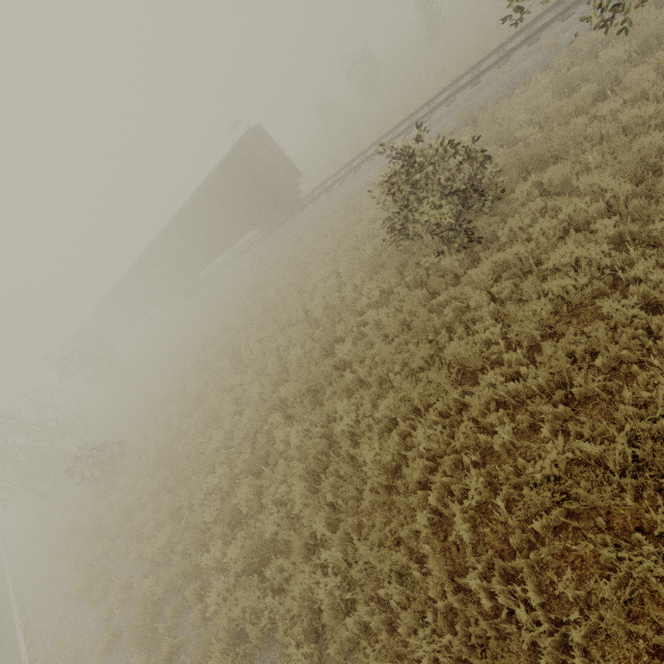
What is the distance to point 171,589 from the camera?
7766mm

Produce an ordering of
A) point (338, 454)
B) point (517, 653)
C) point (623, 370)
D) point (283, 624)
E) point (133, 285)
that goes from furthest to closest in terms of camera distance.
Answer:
point (133, 285) > point (338, 454) > point (283, 624) > point (623, 370) > point (517, 653)

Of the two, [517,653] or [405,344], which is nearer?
[517,653]

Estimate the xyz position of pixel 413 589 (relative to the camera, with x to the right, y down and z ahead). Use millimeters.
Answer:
(1146, 3628, 4672)

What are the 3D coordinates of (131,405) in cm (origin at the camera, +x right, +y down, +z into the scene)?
(-1211, 441, 2003)

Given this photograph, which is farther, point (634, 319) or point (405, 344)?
point (405, 344)

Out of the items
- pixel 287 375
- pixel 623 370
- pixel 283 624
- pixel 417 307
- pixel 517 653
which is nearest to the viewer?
pixel 517 653

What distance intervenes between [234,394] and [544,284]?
32.9ft

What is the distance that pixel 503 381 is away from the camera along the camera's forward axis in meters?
5.54

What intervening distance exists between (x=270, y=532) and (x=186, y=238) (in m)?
22.1

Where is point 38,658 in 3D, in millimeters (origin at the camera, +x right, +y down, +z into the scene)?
(-8683, 9667, 9836)

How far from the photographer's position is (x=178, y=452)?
11773 millimetres

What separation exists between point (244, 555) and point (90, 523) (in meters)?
10.7

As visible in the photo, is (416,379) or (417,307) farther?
(417,307)

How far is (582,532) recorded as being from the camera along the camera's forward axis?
3.87m

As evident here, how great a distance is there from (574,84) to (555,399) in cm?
940

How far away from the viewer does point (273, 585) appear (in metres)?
6.12

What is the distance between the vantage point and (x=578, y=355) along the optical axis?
4.87m

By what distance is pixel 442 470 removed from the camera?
17.1 feet

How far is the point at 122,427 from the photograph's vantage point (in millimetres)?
18797

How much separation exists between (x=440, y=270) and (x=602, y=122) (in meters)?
4.66

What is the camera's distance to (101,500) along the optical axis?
13742mm
